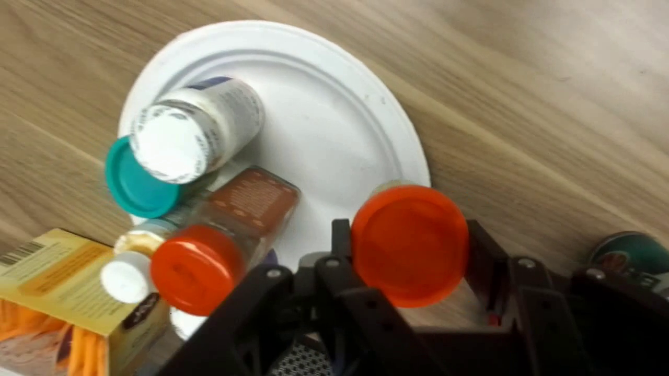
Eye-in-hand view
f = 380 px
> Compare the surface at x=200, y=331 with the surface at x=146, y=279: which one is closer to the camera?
surface at x=200, y=331
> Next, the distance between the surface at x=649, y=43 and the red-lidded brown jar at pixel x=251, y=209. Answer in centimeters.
23.7
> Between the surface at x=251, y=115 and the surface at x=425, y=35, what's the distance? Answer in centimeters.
11.5
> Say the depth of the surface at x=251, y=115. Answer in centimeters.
23.5
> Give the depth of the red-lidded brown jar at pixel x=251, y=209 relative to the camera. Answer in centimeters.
21.8
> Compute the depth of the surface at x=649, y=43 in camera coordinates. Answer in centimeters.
20.8
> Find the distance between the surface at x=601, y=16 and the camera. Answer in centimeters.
20.8
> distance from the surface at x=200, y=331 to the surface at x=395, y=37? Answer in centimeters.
19.9
